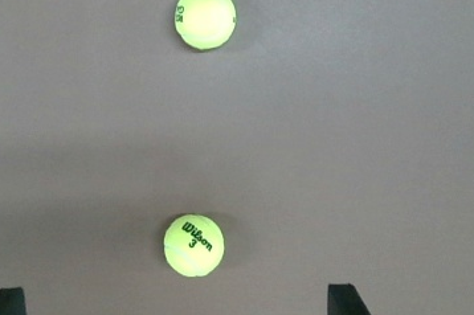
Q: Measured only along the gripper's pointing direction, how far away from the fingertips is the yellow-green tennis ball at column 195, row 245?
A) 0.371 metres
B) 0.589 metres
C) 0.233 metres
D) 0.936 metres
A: A) 0.371 metres
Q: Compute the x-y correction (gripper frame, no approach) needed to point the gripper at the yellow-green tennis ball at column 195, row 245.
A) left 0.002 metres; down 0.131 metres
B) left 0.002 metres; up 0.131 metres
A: A) left 0.002 metres; down 0.131 metres
